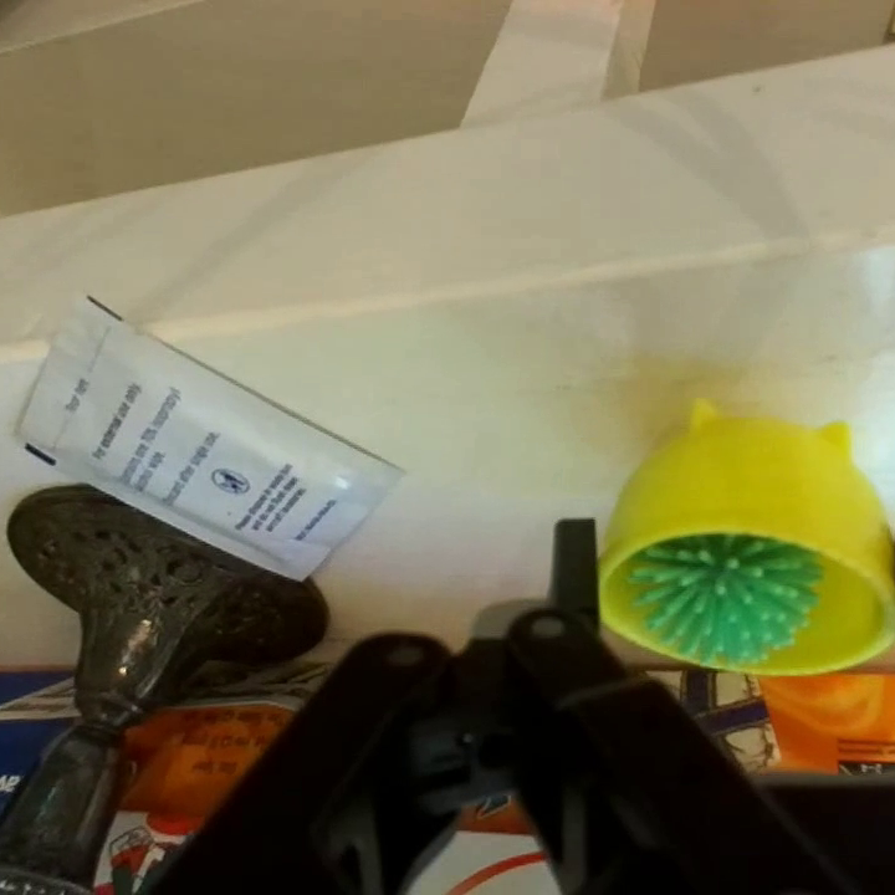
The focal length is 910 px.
Q1. Could you tell me the width of the yellow vessel?
A1. About 4.7 centimeters.

Q2. I want to know how far the yellow vessel is from the camera.
A2. About 14.9 centimeters.

Q3. Distance, the dark candle holder located at (102, 696) to the white packet located at (206, 434)?
A3. About 8.4 centimeters.

